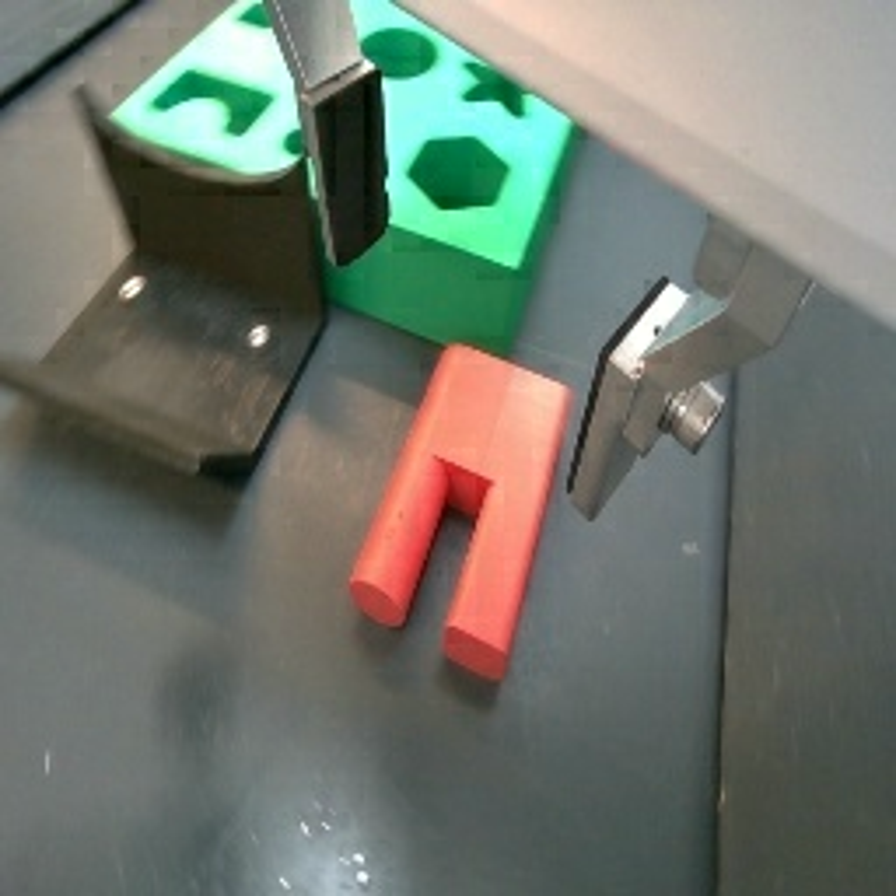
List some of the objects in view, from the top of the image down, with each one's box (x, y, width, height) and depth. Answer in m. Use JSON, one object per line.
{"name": "green shape sorter box", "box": [112, 0, 462, 354], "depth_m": 0.295}
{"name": "black plastic bracket", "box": [0, 88, 326, 384], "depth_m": 0.271}
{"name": "red U-shaped block", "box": [350, 346, 220, 333], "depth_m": 0.229}

